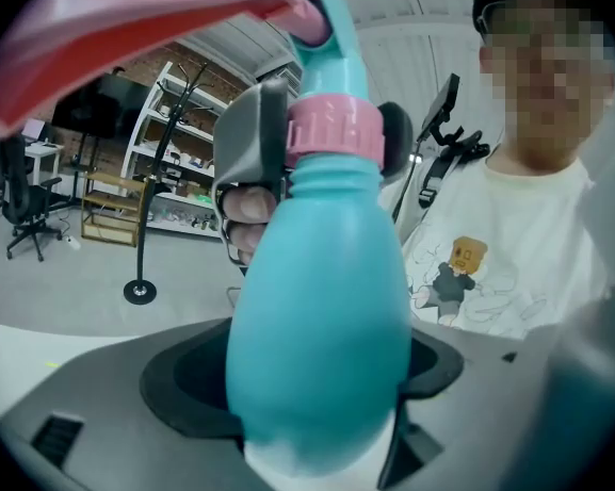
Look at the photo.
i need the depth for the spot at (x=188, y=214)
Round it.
83 in
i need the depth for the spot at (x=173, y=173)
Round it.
69 in
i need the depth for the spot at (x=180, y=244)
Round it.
74 in
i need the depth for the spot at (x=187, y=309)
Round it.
48 in
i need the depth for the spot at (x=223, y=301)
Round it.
61 in
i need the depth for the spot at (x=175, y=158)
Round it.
58 in
